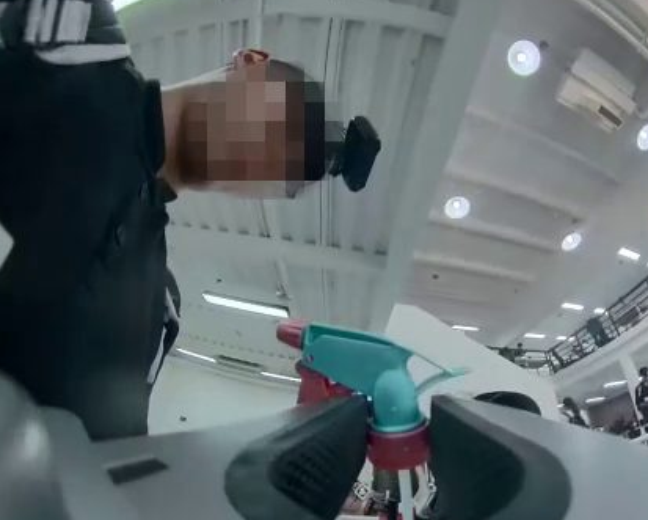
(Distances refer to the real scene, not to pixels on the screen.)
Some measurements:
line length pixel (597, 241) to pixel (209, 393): 11.0 m
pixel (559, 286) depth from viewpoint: 4.7 m
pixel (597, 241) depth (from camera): 3.5 m
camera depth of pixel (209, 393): 5.7 m
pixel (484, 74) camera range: 2.7 m
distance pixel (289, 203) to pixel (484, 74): 3.7 m
